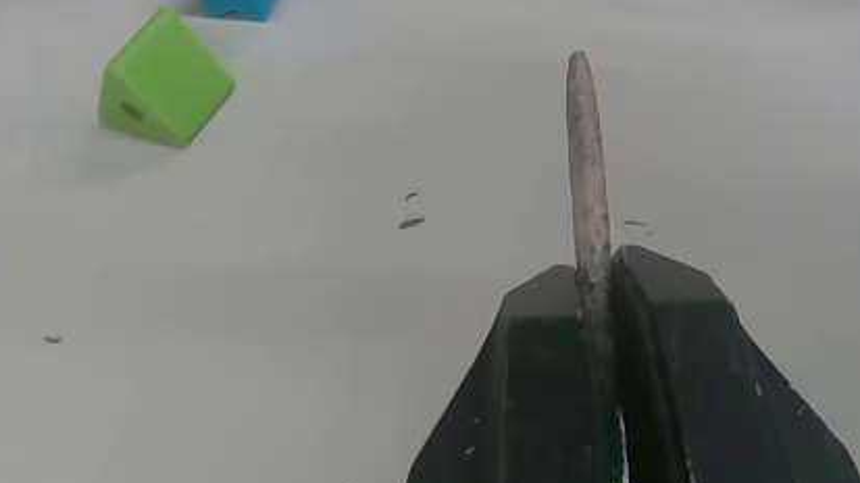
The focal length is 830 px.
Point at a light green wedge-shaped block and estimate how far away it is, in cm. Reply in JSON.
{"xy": [165, 82], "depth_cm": 24.4}
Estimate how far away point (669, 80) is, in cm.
26.7
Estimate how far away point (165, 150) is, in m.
0.25
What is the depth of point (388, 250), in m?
0.23
